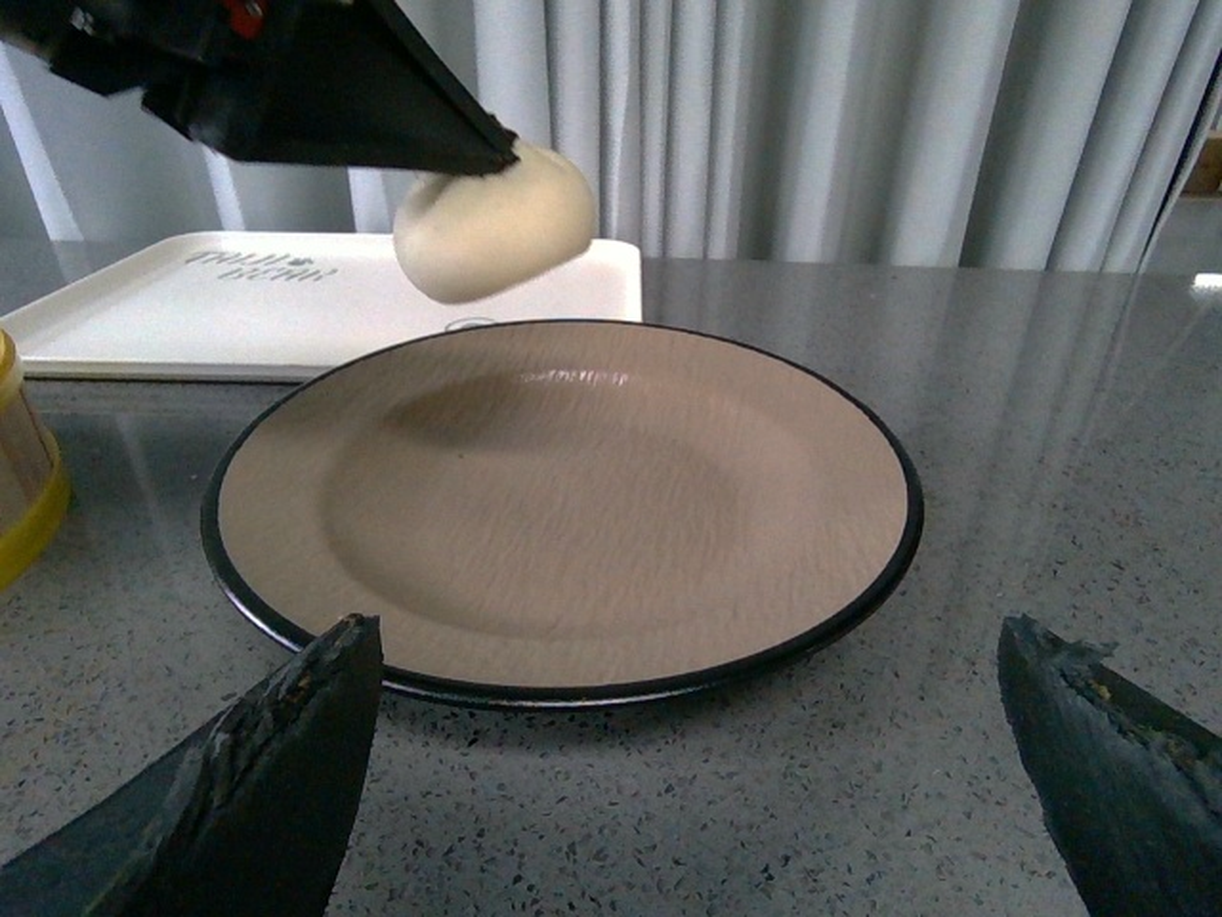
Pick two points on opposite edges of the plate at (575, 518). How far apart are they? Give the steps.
True size ≈ 20.7 cm
Edges: (201, 514), (923, 514)
Size in the image = 923 - 201 = 722 px
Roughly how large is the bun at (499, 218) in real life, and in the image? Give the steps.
True size ≈ 6.4 cm
Edges: (398, 257), (589, 185)
Size in the image = sqrt((589 - 398)^2 + (257 - 185)^2) = 204 px
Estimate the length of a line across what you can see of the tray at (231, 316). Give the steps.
True size ≈ 38.7 cm
Edges: (23, 306), (642, 306)
Size in the image = 642 - 23 = 619 px
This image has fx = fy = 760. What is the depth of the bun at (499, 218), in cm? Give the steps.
Distance = focal length * true size / size in the image = 760 * 6.4 / 204 = 23.8 cm
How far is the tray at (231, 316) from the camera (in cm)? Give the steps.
Distance = focal length * true size / size in the image = 760 * 38.7 / 619 = 47.5 cm
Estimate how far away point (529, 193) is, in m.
0.23
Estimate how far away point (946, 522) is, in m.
0.30
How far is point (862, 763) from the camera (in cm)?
20.1
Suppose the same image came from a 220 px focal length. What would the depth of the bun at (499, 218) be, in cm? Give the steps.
Distance = focal length * true size / size in the image = 220 * 6.4 / 204 = 6.9 cm
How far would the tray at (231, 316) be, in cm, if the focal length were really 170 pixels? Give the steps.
Distance = focal length * true size / size in the image = 170 * 38.7 / 619 = 10.6 cm
